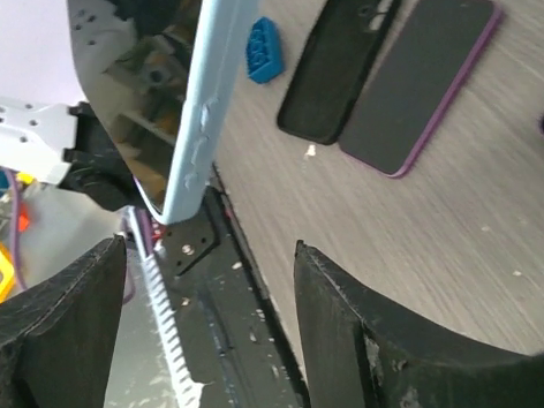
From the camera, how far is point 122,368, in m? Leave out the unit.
0.539

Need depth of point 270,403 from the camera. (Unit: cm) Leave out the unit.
41.2

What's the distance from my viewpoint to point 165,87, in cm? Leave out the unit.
10.9

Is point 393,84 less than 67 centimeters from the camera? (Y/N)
Y

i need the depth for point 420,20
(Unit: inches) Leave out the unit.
16.2

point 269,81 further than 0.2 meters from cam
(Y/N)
Y

